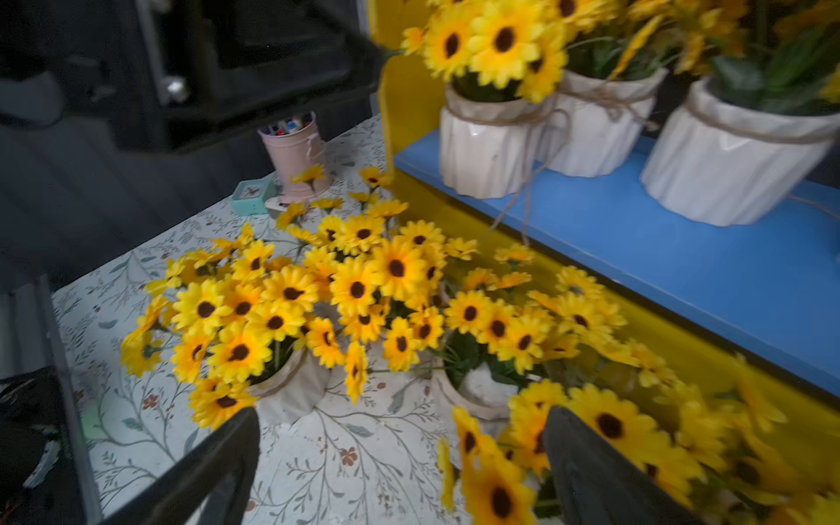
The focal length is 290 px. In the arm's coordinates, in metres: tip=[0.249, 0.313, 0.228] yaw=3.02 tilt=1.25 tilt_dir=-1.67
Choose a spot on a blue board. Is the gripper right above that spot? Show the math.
Blue board: pixel (750, 281)
Spot straight below the gripper: (424, 516)
Error right in the image ≈ 0.236 m
Error up in the image ≈ 0.105 m
Image right, in the arm's axes = (cos(yaw), sin(yaw)) = (cos(3.02), sin(3.02)) = (-0.993, 0.121)
Image up, in the arm's axes = (-sin(yaw), cos(yaw)) = (-0.121, -0.993)
Move = error right × image right + error up × image up = 0.236 × (-0.993, 0.121) + 0.105 × (-0.121, -0.993) = (-0.247, -0.076) m
Target = tip + move = (0.249, 0.313) + (-0.247, -0.076) = (0.002, 0.237) m
Length of the move = √((-0.247)² + (-0.076)²) = 0.258 m
Lined up (within 0.02 m)? 0.258 ≥ 0.02, so no
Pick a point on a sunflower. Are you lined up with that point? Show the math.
Sunflower: pixel (237, 359)
Spot straight below the gripper: (424, 516)
Error right in the image ≈ -0.118 m
Error up in the image ≈ 0.062 m
Image right, in the arm's axes = (cos(yaw), sin(yaw)) = (cos(3.02), sin(3.02)) = (-0.993, 0.121)
Image up, in the arm's axes = (-sin(yaw), cos(yaw)) = (-0.121, -0.993)
Move = error right × image right + error up × image up = -0.118 × (-0.993, 0.121) + 0.062 × (-0.121, -0.993) = (0.110, -0.076) m
Target = tip + move = (0.249, 0.313) + (0.110, -0.076) = (0.359, 0.237) m
Length of the move = √(0.110² + (-0.076)²) = 0.134 m
Lined up (within 0.02 m)? 0.134 ≥ 0.02, so no
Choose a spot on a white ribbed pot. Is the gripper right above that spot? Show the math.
White ribbed pot: pixel (719, 176)
Spot straight below the gripper: (424, 516)
Error right in the image ≈ 0.229 m
Error up in the image ≈ 0.165 m
Image right, in the arm's axes = (cos(yaw), sin(yaw)) = (cos(3.02), sin(3.02)) = (-0.993, 0.121)
Image up, in the arm's axes = (-sin(yaw), cos(yaw)) = (-0.121, -0.993)
Move = error right × image right + error up × image up = 0.229 × (-0.993, 0.121) + 0.165 × (-0.121, -0.993) = (-0.247, -0.136) m
Target = tip + move = (0.249, 0.313) + (-0.247, -0.136) = (0.002, 0.177) m
Length of the move = √((-0.247)² + (-0.136)²) = 0.282 m
Lined up (within 0.02 m)? 0.282 ≥ 0.02, so no
